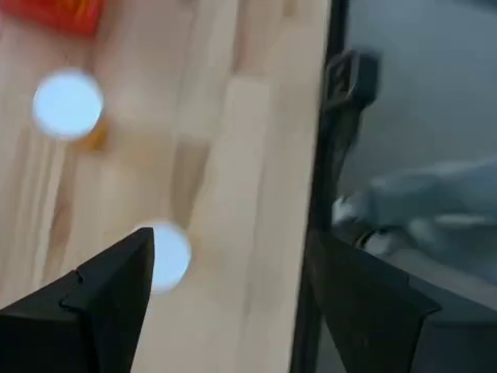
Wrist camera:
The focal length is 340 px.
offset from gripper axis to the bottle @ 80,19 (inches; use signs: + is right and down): -4, -4
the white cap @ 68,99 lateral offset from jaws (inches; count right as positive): -4
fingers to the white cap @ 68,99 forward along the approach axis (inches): 5
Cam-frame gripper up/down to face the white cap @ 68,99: up
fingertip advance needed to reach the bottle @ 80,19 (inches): 7
